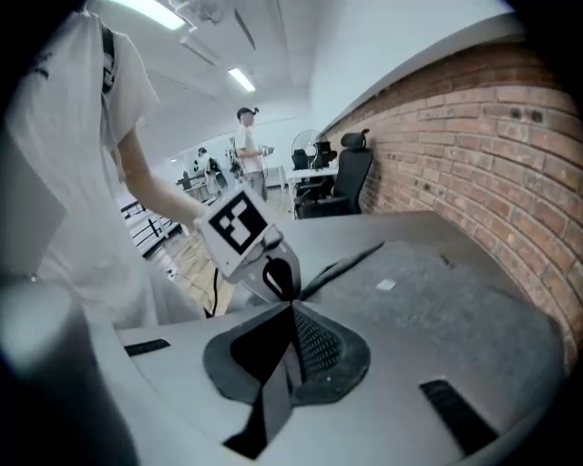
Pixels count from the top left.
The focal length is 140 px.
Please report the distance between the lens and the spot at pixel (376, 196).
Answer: Approximately 105.2 cm.
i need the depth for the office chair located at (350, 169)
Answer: 110.4 cm or so.
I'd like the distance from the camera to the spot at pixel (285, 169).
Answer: Roughly 395.9 cm from the viewpoint.
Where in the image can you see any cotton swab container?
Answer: I can't spot any cotton swab container.
